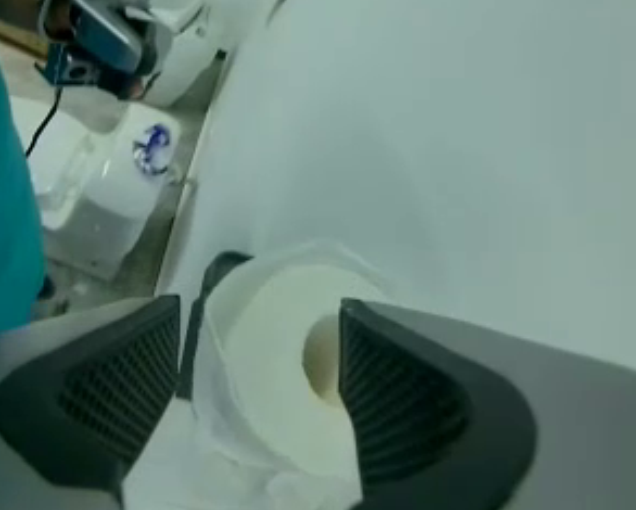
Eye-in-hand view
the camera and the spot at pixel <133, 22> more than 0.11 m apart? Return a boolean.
true
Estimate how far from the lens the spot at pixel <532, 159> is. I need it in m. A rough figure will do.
0.15 m.
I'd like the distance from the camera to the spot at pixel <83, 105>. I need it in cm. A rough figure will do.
Roughly 114 cm from the viewpoint.
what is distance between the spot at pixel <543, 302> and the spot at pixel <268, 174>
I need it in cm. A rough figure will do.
About 42 cm, straight-line.
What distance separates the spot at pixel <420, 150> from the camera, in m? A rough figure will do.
About 0.23 m from the camera.
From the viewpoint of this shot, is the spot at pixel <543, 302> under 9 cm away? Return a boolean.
false
